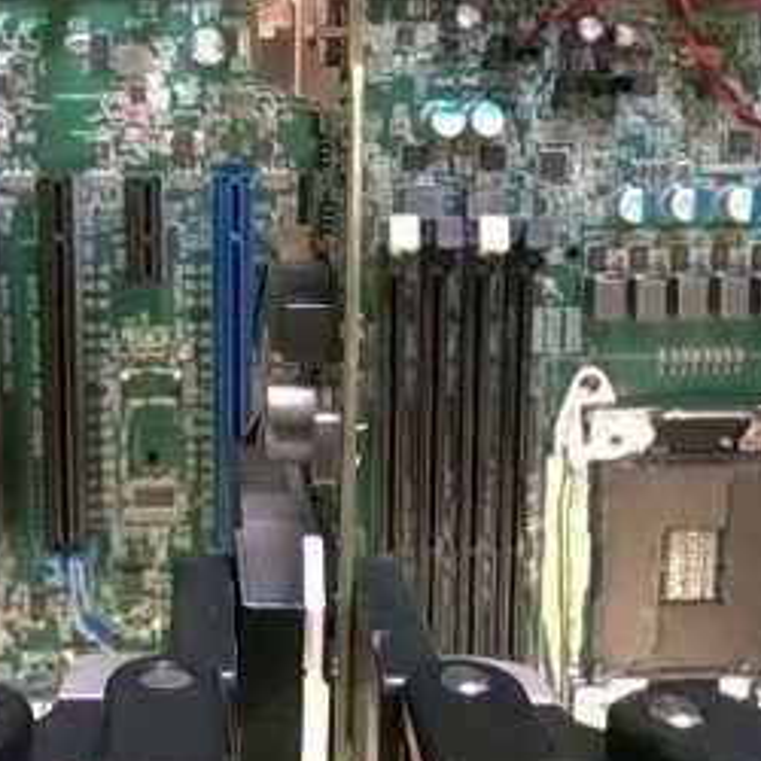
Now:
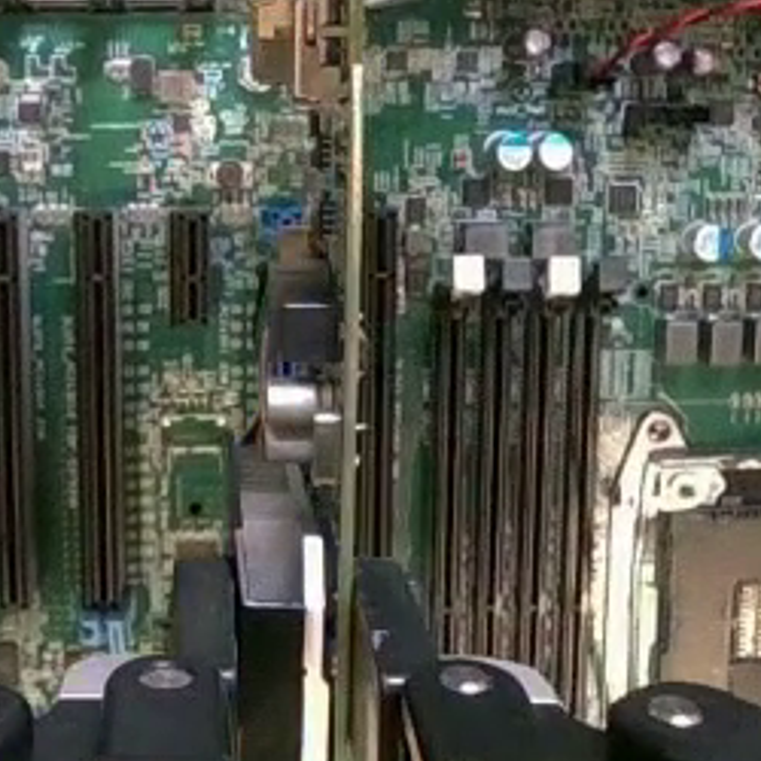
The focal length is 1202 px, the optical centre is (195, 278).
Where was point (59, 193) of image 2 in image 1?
[23, 159]
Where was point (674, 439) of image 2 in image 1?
[604, 392]
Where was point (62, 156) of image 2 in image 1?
[26, 125]
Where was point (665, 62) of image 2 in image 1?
[589, 36]
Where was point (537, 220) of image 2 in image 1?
[472, 185]
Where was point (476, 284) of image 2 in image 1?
[412, 243]
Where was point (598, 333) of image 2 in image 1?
[529, 290]
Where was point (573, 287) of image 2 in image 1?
[503, 245]
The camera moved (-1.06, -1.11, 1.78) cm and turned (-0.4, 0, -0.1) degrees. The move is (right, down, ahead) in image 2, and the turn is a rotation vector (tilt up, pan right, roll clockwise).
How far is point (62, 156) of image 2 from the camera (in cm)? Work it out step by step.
Match in image 1: (26, 125)
Lens distortion: small
With the camera's turn undone = (26, 125) rotated by (0.4, 0, 0.1) degrees = (26, 116)
Disparity in y = 116 - 156 = -40 px
Pixels from centre = 116 - 278 = -162 px
Depth = (focal length * move down - pixels from centre * move ahead) / disparity = (1202 * (-1.11) - (-162) * 1.78) / (-40) = (-1334.22 - (-288.36)) / (-40) = -1045.86 / (-40) = 26.1 cm
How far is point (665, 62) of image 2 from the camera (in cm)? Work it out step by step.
Match in image 1: (589, 36)
Lens distortion: small
With the camera's turn undone = (589, 36) rotated by (0.4, 0, 0.1) degrees = (590, 28)
Disparity in x = 590 - 665 = -75 px
Pixels from centre = 590 - 195 = 395 px
Depth = (focal length * move right - pixels from centre * move ahead) / disparity = (1202 * (-1.06) - 395 * 1.78) / (-75) = (-1274.12 - 703.1) / (-75) = -1977.22 / (-75) = 26.4 cm
